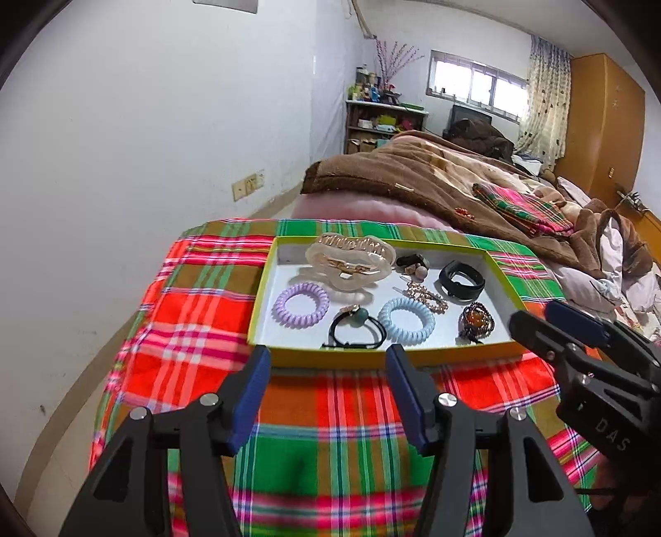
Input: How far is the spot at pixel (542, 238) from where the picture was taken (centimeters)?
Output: 50.4 centimeters.
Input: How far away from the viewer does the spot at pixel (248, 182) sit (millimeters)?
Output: 1144 millimeters.
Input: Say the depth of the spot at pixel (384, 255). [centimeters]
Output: 25.0 centimeters.
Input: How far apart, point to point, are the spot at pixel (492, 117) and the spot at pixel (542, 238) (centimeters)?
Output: 214.8 centimeters.
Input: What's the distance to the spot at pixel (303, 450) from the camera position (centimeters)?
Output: 14.8 centimeters.
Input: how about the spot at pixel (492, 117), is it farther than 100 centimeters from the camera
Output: Yes.
